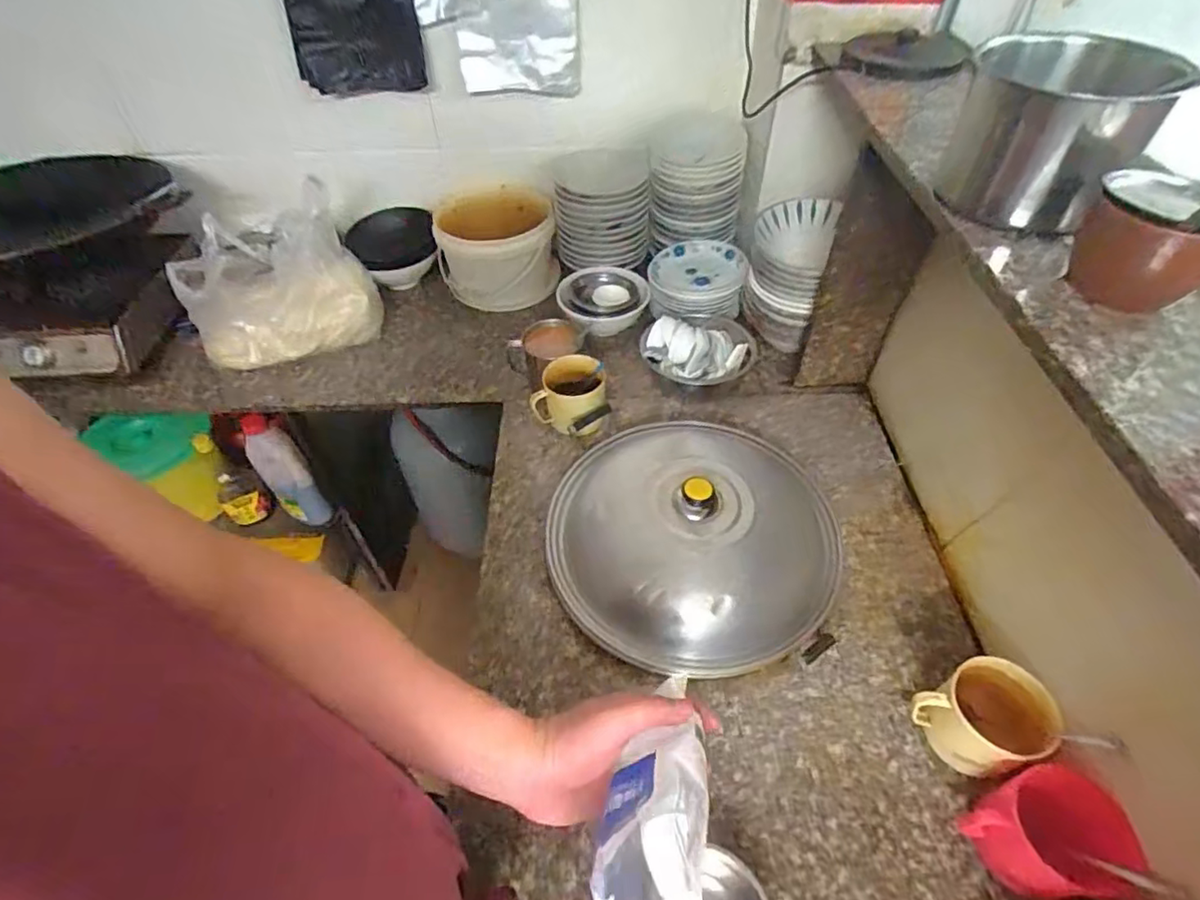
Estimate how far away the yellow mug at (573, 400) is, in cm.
95.6
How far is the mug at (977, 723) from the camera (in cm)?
62.1
